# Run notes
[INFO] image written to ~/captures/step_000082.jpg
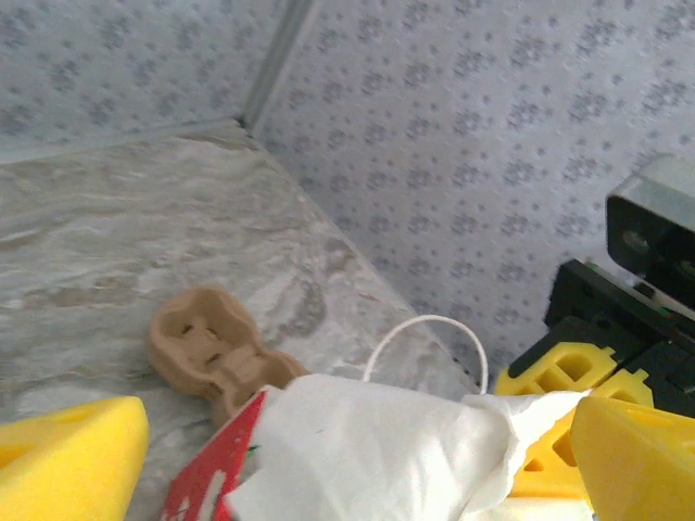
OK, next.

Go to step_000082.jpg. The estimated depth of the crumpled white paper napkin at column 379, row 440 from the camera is 153 mm.
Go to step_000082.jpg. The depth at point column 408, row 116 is 737 mm.
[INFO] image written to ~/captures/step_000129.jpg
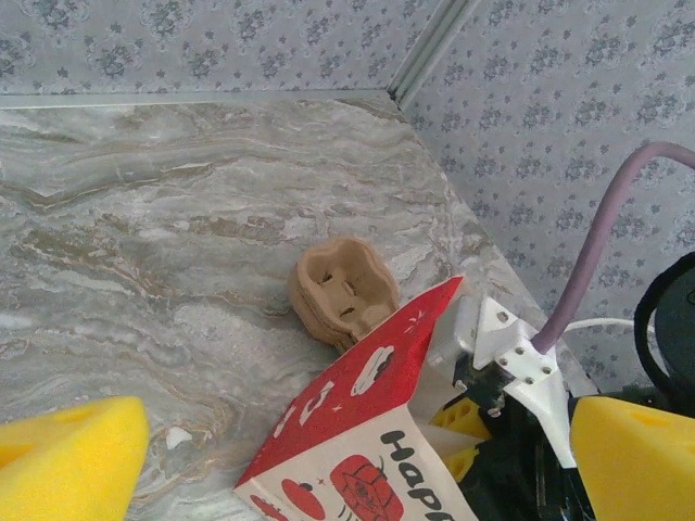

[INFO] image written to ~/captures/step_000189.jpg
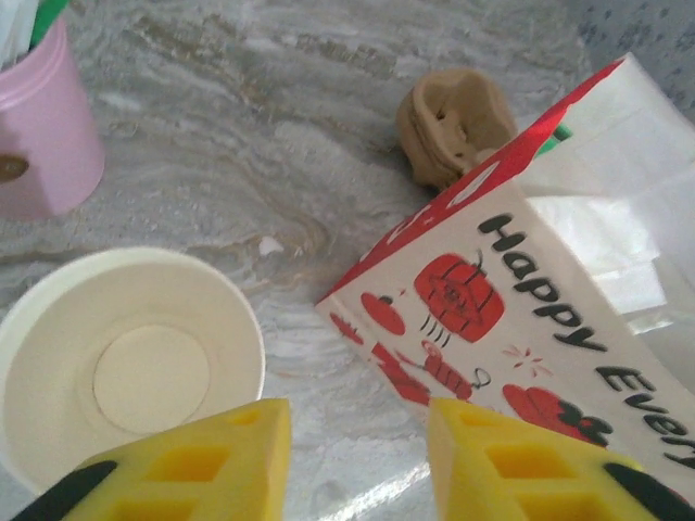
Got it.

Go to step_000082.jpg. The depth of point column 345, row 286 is 745 mm.
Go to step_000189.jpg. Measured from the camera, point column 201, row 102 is 397 mm away.
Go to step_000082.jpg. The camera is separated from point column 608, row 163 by 601 mm.
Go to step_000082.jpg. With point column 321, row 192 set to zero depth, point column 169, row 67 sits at -226 mm.
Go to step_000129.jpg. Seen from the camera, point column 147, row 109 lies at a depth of 562 mm.
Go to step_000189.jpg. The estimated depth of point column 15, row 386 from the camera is 141 mm.
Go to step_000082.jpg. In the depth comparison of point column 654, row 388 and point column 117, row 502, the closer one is point column 117, row 502.
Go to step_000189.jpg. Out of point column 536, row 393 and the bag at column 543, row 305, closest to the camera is the bag at column 543, row 305.
